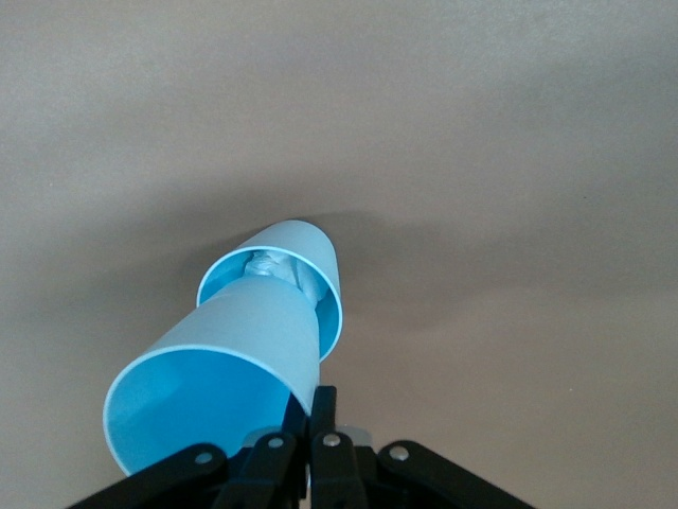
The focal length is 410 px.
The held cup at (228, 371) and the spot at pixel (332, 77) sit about seven inches from each other.
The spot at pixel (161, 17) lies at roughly nine inches from the camera.
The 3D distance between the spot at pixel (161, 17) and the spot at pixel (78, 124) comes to three inches.
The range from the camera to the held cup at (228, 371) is eight inches.
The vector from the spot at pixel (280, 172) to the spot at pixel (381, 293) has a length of four inches.
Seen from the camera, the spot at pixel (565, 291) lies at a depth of eleven inches.
